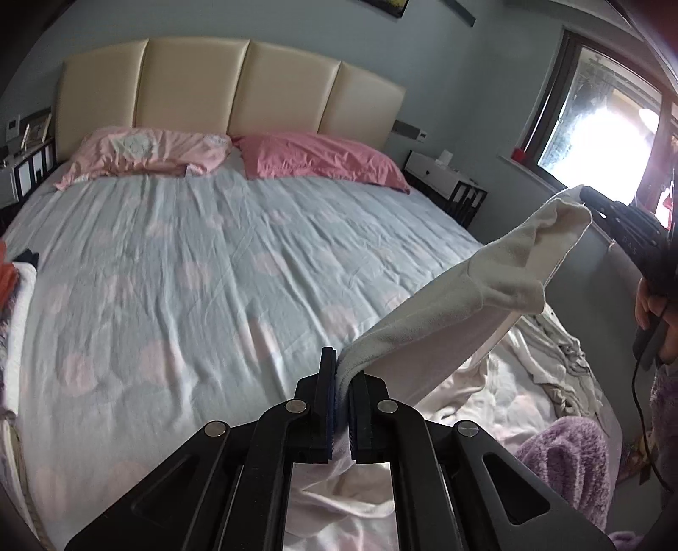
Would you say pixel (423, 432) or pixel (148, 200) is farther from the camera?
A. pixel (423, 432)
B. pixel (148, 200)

B

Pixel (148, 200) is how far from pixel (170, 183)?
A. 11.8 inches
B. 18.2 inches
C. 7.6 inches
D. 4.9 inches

D

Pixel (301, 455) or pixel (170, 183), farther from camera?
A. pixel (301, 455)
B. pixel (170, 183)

B

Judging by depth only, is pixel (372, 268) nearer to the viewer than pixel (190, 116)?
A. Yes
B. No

A

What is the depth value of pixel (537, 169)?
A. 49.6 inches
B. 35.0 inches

A

